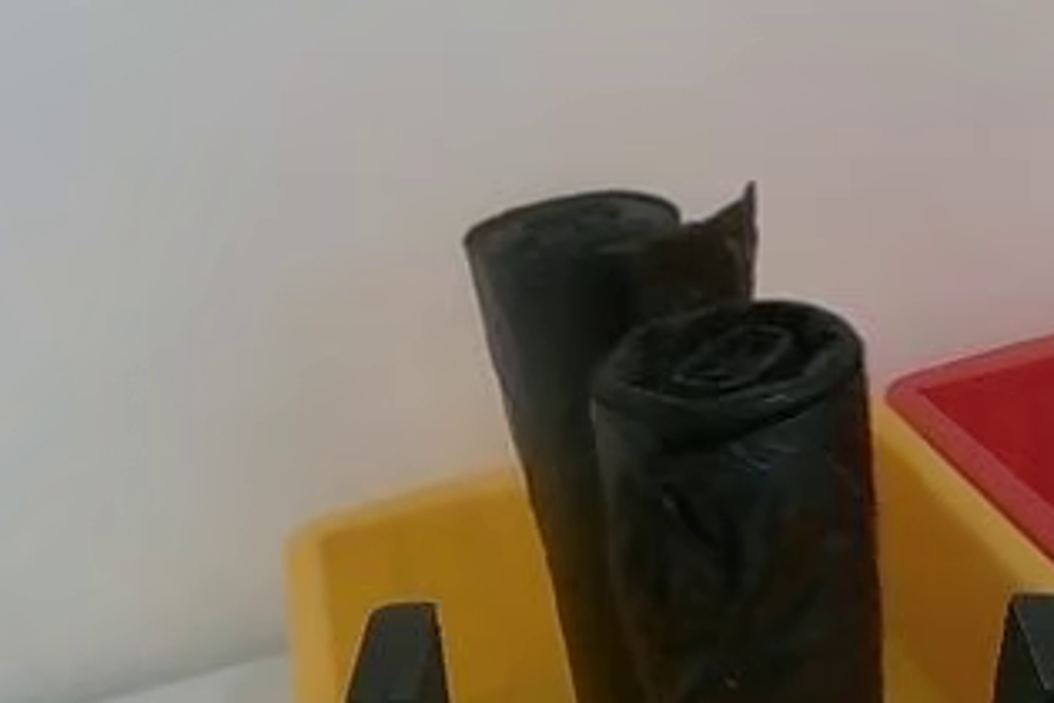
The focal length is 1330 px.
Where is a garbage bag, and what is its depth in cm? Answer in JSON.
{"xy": [727, 410], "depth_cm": 19.7}
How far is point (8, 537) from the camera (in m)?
0.424
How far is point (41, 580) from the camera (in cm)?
43.4
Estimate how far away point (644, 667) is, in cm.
22.7
